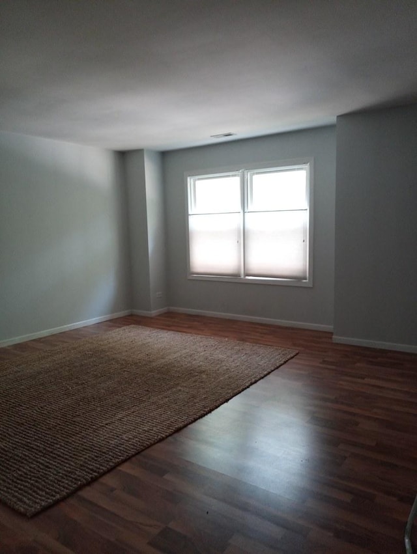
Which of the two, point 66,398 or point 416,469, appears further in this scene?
point 66,398

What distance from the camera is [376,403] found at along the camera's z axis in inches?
124

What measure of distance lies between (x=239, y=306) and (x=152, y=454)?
12.1 feet

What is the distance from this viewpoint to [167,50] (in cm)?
272

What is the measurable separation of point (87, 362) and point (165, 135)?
301 cm

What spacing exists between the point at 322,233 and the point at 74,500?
4205mm

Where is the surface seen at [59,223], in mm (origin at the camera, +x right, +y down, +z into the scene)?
(-2024, -726, 5523)

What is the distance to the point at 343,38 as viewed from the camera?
2600 millimetres

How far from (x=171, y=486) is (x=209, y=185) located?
4.76 meters

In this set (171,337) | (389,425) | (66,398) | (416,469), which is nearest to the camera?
(416,469)

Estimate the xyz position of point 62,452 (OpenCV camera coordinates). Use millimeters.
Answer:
(-911, 1092, 2531)

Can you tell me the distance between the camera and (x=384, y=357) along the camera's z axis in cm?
425

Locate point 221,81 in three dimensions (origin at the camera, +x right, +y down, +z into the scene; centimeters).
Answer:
(11, -161, 334)

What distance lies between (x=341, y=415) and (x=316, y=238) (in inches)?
112

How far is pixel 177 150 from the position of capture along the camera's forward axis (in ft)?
21.0

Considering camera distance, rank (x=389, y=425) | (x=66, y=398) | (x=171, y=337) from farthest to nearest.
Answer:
(x=171, y=337)
(x=66, y=398)
(x=389, y=425)

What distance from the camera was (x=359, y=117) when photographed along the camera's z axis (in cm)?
441

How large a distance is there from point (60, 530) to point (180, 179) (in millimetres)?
5319

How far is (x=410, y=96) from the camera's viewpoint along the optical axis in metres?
3.86

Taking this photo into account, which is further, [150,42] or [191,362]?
[191,362]

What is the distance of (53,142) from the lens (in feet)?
17.7

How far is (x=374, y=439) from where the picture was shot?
2605 millimetres

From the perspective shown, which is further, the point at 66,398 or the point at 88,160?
the point at 88,160
